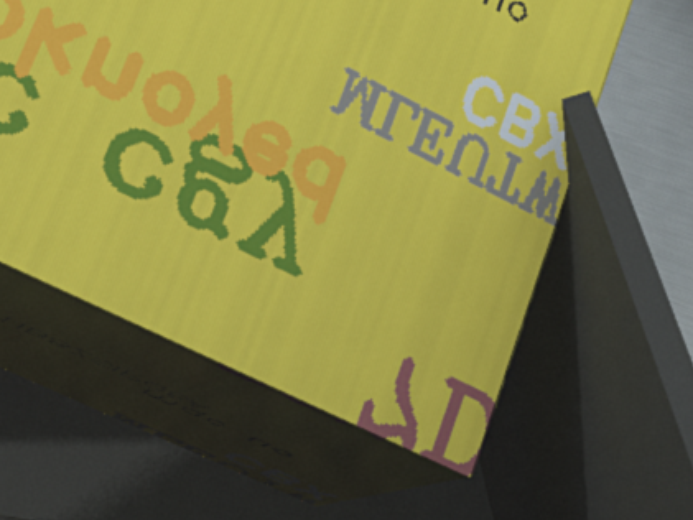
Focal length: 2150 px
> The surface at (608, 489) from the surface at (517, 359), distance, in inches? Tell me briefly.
It's about 3.0 in.
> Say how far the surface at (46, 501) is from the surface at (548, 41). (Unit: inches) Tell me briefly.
The distance is about 6.2 in.
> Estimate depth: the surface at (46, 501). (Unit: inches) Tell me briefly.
Roughly 17.4 in.
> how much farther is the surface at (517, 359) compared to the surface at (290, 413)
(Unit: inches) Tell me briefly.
Roughly 2.8 in farther from the camera.
